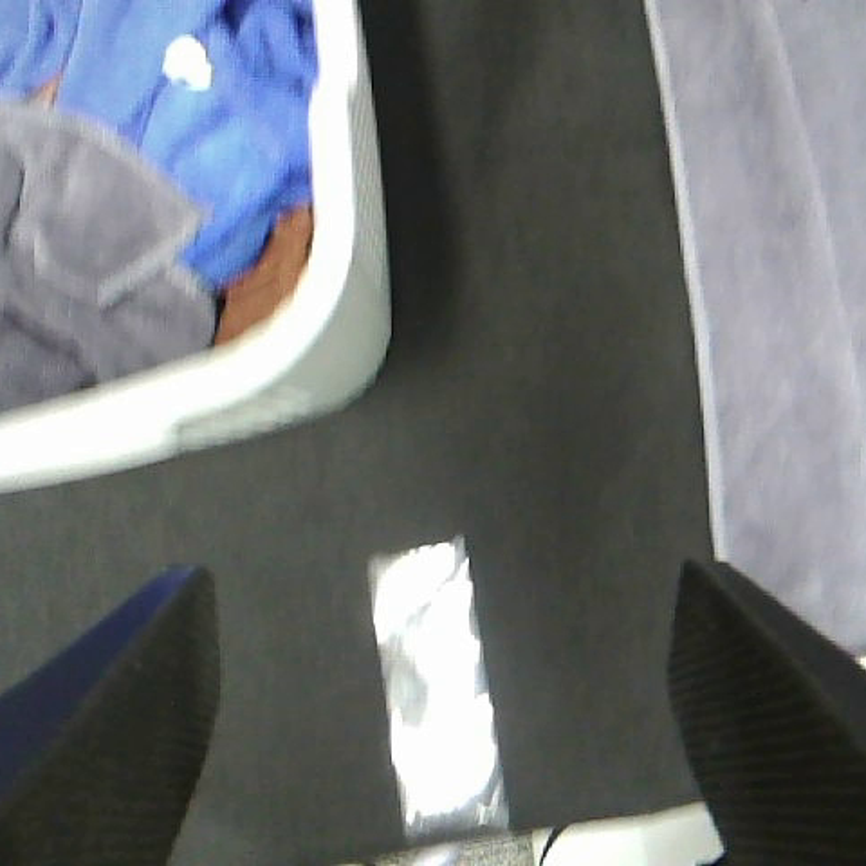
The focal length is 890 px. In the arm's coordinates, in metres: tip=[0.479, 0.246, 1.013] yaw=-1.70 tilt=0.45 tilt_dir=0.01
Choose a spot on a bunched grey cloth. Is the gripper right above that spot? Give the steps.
Bunched grey cloth: at (31, 271)
Where the gripper would land: (469, 519)
Error right in the image ≈ -0.173 m
Error up in the image ≈ 0.097 m
Image right, in the arm's axes = (cos(yaw), sin(yaw)) = (cos(-1.70), sin(-1.70)) = (-0.129, -0.992)
Image up, in the arm's axes = (-sin(yaw), cos(yaw)) = (0.992, -0.129)
Move = error right · image right + error up · image up = -0.173 · (-0.129, -0.992) + 0.097 · (0.992, -0.129) = (0.119, 0.159) m
Goal = tip + move = (0.479, 0.246) + (0.119, 0.159) = (0.598, 0.405) m
Distance to move = √(0.119² + 0.159²) = 0.199 m
Lined up (within 0.02 m)? 0.199 ≥ 0.02, so no
